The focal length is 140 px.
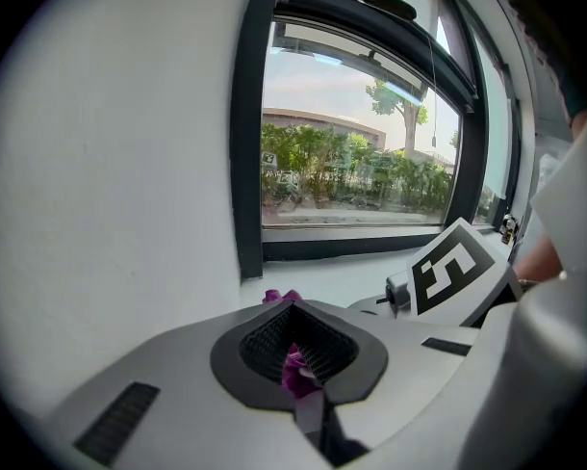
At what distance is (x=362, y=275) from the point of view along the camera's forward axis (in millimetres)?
302

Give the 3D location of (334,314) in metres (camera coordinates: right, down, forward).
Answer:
(0.024, 0.047, 0.079)

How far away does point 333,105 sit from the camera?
275mm

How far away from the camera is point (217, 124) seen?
0.12 m

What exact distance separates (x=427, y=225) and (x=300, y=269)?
1.974 feet

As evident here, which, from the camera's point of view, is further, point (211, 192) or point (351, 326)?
point (211, 192)

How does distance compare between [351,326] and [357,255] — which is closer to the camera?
[351,326]

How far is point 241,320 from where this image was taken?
0.07 metres

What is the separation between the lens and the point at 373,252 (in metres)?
0.38

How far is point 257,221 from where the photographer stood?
22.6 centimetres

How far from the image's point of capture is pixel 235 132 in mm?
162

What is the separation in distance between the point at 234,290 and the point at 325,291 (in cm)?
16.1

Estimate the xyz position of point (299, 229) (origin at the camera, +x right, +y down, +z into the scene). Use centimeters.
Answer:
(1.6, -1.3, 36.9)

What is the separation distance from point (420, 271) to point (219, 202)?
199 mm

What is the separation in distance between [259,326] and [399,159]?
55.1 cm

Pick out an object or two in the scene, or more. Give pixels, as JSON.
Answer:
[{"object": "cloth", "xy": [281, 297]}]

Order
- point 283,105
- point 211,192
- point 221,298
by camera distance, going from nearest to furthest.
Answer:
point 211,192 → point 221,298 → point 283,105

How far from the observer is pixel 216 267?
141 millimetres
